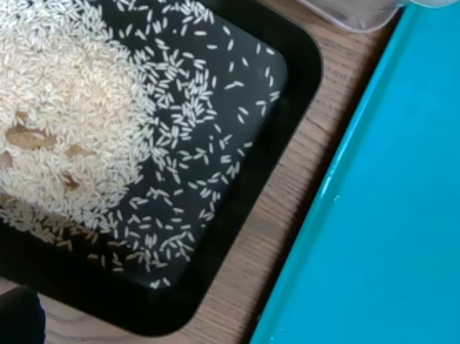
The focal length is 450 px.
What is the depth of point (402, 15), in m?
0.263
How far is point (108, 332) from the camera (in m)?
0.278
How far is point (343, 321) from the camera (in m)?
0.296
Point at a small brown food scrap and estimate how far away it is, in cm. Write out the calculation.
Position in the image: (26, 138)
Endpoints: (6, 132), (52, 144)
Apparent size = sqrt((52 - 6)^2 + (144 - 132)^2) = 48 px
True size ≈ 2.6 cm
Distance from the camera = focal length * true size / apparent size = 450 * 2.6 / 48 = 24.4 cm
